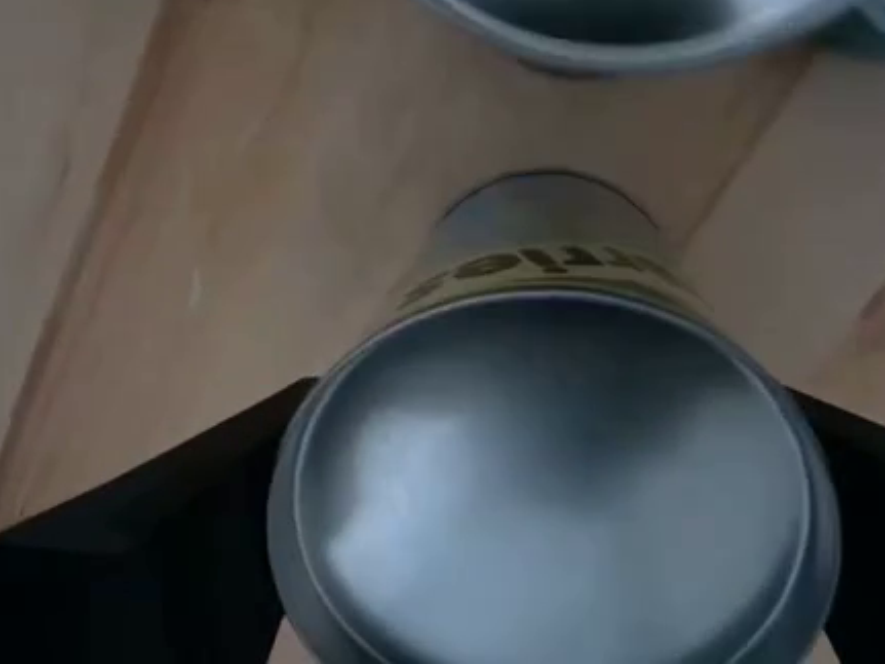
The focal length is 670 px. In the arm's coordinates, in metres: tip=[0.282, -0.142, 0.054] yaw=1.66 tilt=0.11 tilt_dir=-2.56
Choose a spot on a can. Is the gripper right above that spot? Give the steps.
Can: at (555, 500)
Where the gripper would land: (550, 416)
Offset right in the image: about -0.001 m
Offset up in the image: about 0.004 m
Image right, in the arm's axes = (cos(yaw), sin(yaw)) = (cos(1.66), sin(1.66)) = (-0.089, 0.996)
Image up, in the arm's axes = (-sin(yaw), cos(yaw)) = (-0.996, -0.089)
Move = offset right * image right + offset up * image up = -0.001 * (-0.089, 0.996) + 0.004 * (-0.996, -0.089) = (-0.004, -0.001) m
New position = tip + move = (0.282, -0.142) + (-0.004, -0.001) = (0.278, -0.143) m
Distance to move = sqrt((-0.004)^2 + (-0.001)^2) = 0.004 m
Lined up (within 0.02 m)? 0.004 < 0.02, so yes
